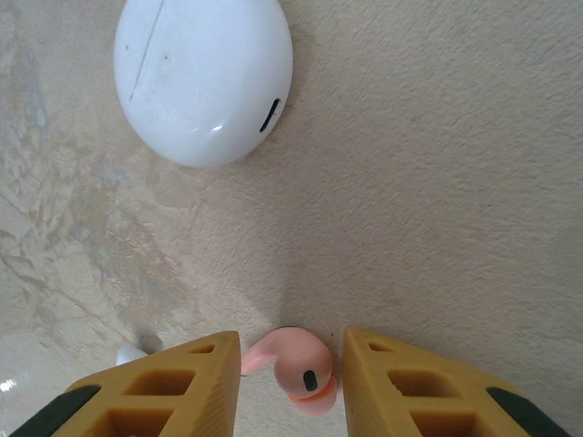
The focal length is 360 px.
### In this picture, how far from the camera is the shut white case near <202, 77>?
About 3.1 inches.

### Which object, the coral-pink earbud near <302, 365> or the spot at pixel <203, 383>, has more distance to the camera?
The more distant is the coral-pink earbud near <302, 365>.

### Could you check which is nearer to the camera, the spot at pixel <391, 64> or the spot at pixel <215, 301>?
The spot at pixel <391, 64>, by the look of it.

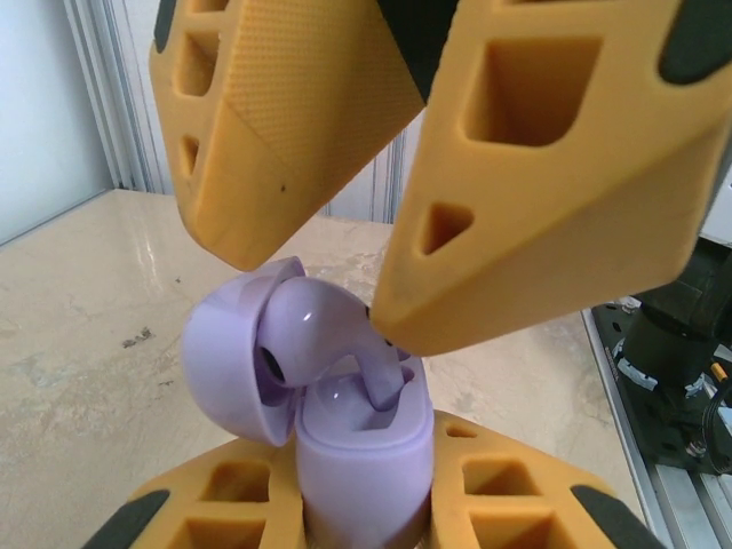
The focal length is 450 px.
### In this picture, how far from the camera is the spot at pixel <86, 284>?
About 19.8 inches.

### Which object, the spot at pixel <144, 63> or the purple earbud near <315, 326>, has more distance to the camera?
The more distant is the spot at pixel <144, 63>.

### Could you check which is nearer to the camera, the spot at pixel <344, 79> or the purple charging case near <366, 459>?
The purple charging case near <366, 459>, by the look of it.

